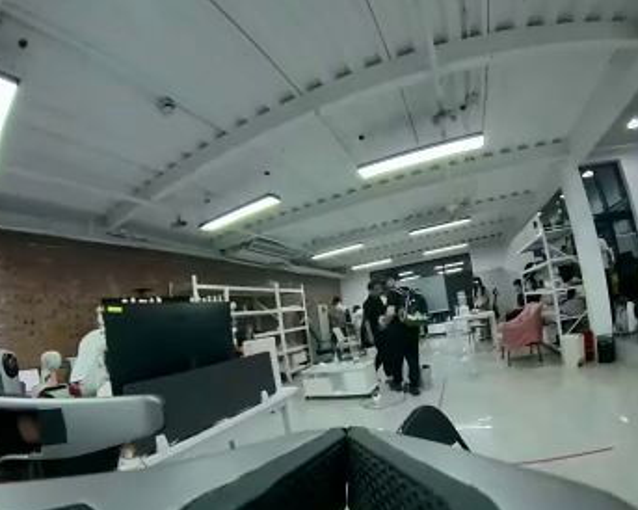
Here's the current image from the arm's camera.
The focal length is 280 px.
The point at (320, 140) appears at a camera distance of 2.8 m.
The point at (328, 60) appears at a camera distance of 1.9 m.
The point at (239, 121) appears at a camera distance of 2.4 m.
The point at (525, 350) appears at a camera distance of 4.0 m.
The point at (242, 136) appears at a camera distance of 2.4 m.
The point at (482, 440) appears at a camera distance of 1.7 m.
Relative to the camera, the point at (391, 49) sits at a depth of 1.8 m.
